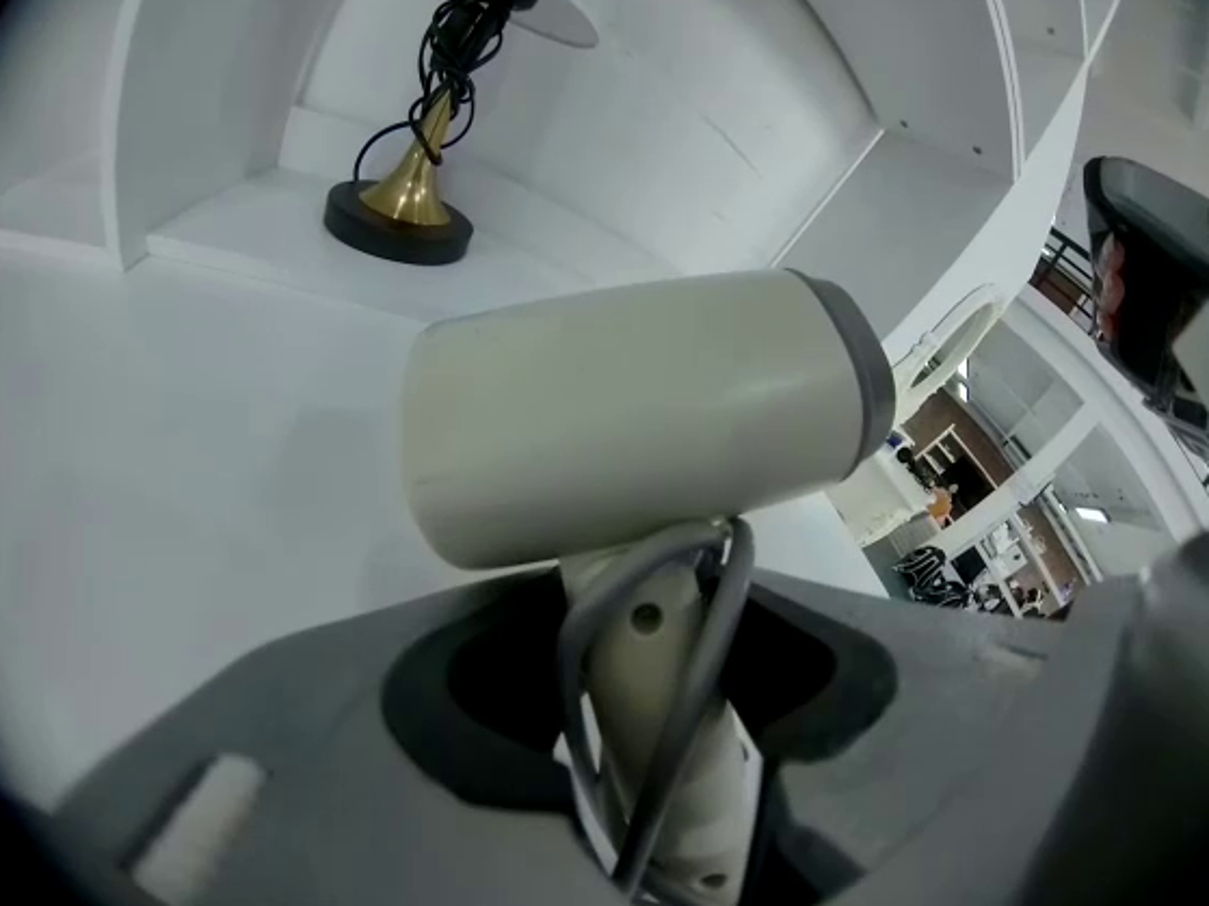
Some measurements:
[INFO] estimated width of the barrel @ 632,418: 5.6 cm
